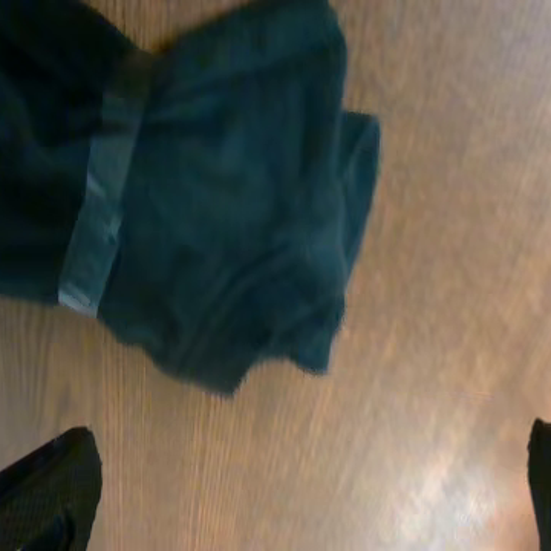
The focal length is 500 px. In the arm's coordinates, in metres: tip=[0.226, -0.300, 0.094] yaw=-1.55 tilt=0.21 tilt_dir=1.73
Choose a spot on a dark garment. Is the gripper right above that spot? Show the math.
Dark garment: pixel (248, 170)
Spot straight below the gripper: (351, 254)
Offset right in the picture ~ -0.034 m
Offset up in the picture ~ 0.032 m
Picture right, in the arm's axes = (cos(yaw), sin(yaw)) = (cos(-1.55), sin(-1.55)) = (0.021, -1.000)
Picture up, in the arm's axes = (-sin(yaw), cos(yaw)) = (1.000, 0.021)
Move = offset right * picture right + offset up * picture up = -0.034 * (0.021, -1.000) + 0.032 * (1.000, 0.021) = (0.031, 0.035) m
New position = tip + move = (0.226, -0.300) + (0.031, 0.035) = (0.257, -0.265) m
Length of the move = sqrt(0.031**2 + 0.035**2) = 0.047 m
Lined up (within 0.02 m)? 0.047 >= 0.02, so no
